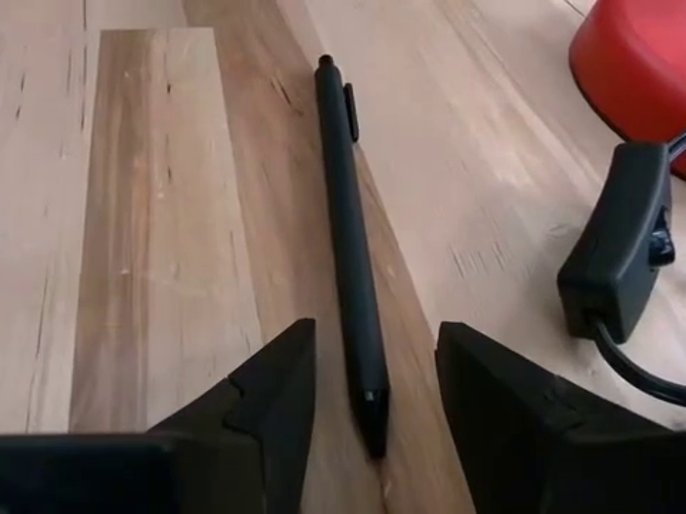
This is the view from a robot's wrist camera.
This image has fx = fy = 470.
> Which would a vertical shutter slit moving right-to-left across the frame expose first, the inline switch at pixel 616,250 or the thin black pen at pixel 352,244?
the inline switch
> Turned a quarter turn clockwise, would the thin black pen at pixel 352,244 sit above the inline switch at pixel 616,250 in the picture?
yes
